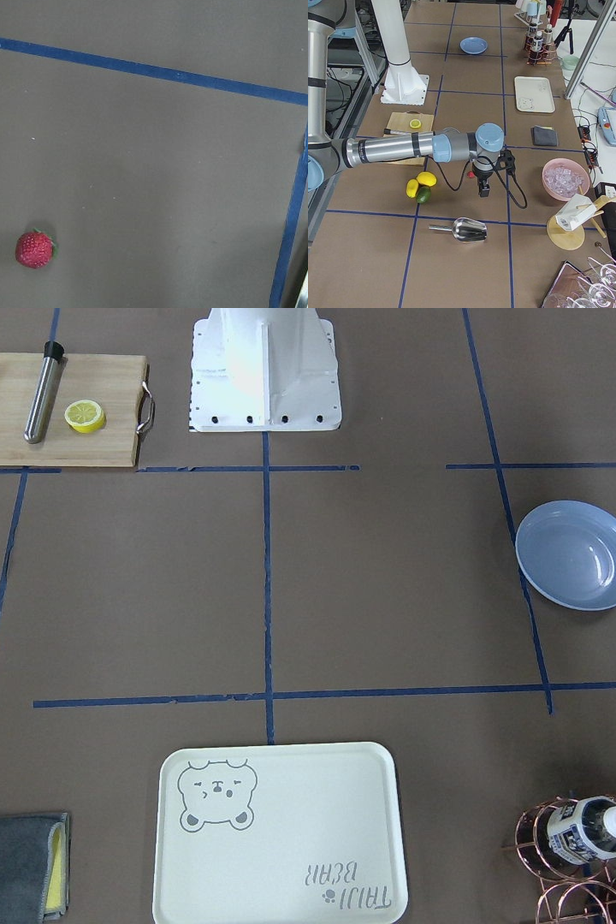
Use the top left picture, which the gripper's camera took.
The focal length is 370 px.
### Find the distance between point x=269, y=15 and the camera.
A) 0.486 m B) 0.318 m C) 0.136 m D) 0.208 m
B

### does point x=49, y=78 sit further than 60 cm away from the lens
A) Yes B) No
B

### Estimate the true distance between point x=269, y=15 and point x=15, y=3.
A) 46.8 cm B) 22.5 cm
B

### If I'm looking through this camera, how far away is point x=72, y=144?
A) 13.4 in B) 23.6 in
A

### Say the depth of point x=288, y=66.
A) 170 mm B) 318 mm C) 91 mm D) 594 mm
B

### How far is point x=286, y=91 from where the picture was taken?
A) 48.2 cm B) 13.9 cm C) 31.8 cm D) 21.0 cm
C

